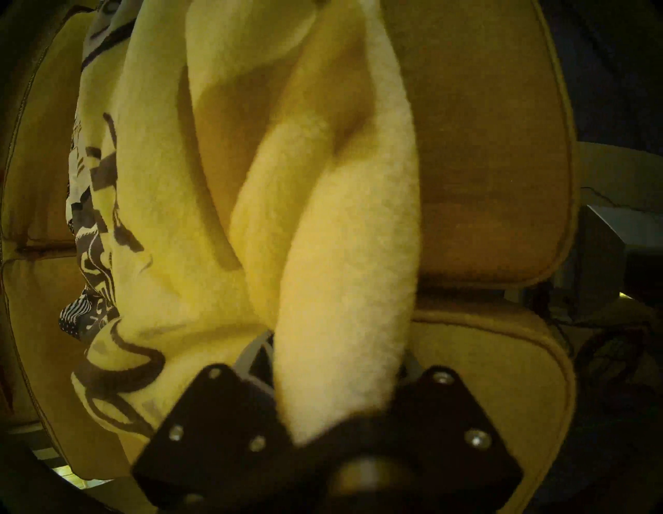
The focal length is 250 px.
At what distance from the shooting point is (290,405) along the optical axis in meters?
0.067

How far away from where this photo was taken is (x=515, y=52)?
3.86 inches

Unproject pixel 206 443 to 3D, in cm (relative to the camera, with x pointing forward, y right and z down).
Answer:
(5.3, -3.0, 4.4)

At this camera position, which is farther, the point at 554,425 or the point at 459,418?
the point at 554,425

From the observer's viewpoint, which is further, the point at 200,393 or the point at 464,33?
the point at 464,33

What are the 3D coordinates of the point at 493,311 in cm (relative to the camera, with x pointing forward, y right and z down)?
(12.9, 8.8, 2.9)

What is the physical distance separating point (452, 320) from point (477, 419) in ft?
0.242

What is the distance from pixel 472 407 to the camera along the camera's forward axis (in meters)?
0.064

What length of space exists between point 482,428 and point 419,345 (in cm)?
7.2

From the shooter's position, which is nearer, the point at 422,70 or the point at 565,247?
the point at 422,70

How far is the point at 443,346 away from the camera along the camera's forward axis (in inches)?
4.93

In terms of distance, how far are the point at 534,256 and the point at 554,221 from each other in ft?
0.073

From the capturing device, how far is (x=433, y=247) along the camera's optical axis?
129 millimetres

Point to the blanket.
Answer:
(344, 251)

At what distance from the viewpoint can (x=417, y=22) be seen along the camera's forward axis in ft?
0.327

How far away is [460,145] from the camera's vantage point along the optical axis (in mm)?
109

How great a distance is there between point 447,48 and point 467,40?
0.48 inches

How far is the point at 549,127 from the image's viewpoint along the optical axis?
107mm
